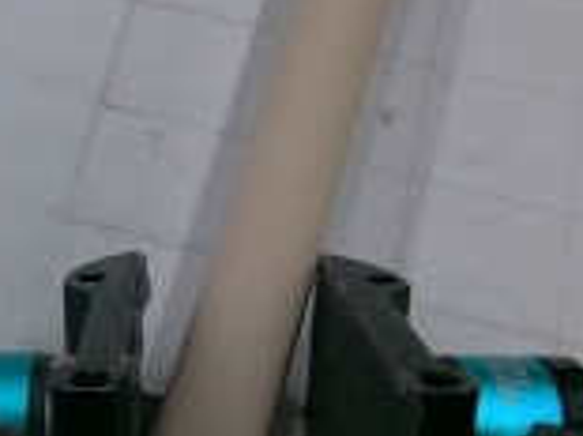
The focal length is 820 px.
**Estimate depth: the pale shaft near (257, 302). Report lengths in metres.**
0.095 m

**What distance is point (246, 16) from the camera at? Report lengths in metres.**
0.135 m

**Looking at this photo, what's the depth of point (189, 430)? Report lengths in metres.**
0.089 m

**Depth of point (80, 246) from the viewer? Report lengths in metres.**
0.116 m

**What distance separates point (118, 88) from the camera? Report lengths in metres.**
0.127 m

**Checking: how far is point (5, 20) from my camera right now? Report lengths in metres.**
0.128 m

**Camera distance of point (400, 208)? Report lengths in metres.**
0.126 m

